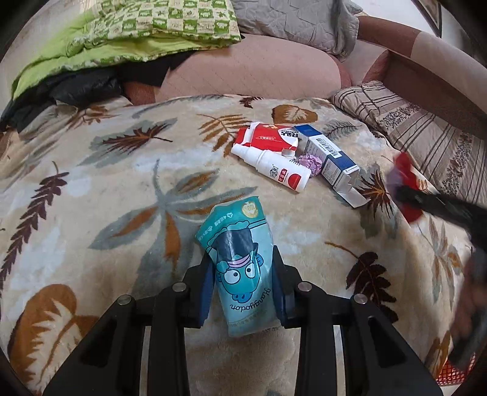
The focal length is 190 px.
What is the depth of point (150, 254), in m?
0.129
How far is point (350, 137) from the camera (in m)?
0.332
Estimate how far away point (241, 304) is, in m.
0.088
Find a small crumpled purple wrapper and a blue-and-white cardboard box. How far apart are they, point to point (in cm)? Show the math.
Small crumpled purple wrapper: at (310, 161), depth ≈ 21.6 cm
Blue-and-white cardboard box: at (327, 160), depth ≈ 21.2 cm
Difference in the image plane ≈ 2.2 cm
Depth difference = 21.6 − 21.2 = 0.4 cm
Total distance = √(difference in the image plane² + depth difference²) = √(2.2² + 0.4²) = 2.2 cm
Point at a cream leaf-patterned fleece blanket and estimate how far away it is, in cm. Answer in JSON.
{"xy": [106, 195], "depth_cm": 15.8}
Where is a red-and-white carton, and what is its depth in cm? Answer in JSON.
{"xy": [269, 137], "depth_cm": 23.2}
